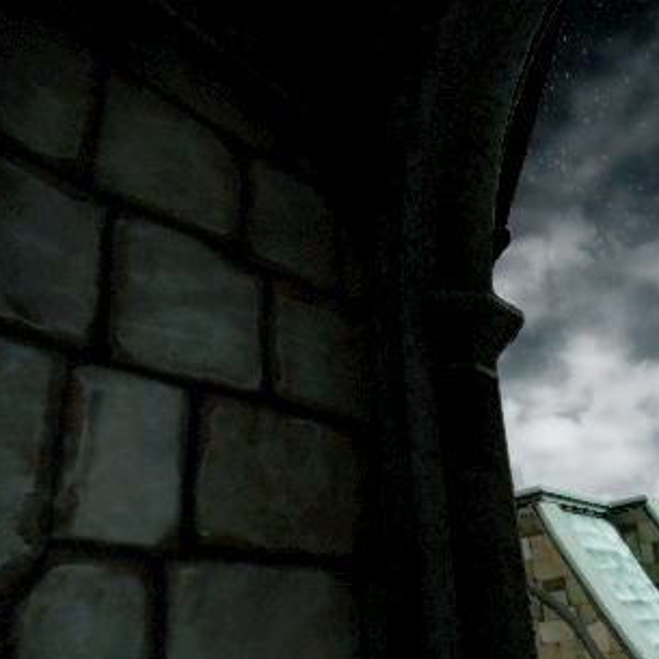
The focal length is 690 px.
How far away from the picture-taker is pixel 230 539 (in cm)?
126

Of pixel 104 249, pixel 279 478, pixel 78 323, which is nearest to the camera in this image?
pixel 78 323

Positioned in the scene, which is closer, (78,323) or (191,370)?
(78,323)

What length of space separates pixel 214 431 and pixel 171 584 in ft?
0.90

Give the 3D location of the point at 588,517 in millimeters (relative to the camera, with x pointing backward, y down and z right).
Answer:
(-14738, 4262, 5894)

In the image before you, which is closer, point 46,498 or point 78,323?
point 46,498

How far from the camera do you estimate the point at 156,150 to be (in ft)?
4.78

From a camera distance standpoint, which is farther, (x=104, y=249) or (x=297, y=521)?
(x=297, y=521)

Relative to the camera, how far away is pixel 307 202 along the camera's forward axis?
1755 millimetres

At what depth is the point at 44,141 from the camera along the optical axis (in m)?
1.28

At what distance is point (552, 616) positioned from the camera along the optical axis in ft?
42.8

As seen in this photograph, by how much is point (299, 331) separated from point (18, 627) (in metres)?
0.78

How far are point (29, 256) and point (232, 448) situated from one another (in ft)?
1.51

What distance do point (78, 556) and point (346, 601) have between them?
0.57 meters

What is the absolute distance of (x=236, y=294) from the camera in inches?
58.2

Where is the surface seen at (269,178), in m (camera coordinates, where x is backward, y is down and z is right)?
(-1.67, -0.35, -0.12)

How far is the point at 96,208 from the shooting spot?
132cm

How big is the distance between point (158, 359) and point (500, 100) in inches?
50.1

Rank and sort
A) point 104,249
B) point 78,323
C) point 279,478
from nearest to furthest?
point 78,323
point 104,249
point 279,478

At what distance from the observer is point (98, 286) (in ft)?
4.12

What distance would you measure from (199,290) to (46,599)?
23.8 inches

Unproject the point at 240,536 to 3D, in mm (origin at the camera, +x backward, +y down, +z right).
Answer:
(-1275, 371, -146)

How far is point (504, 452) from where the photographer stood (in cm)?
167
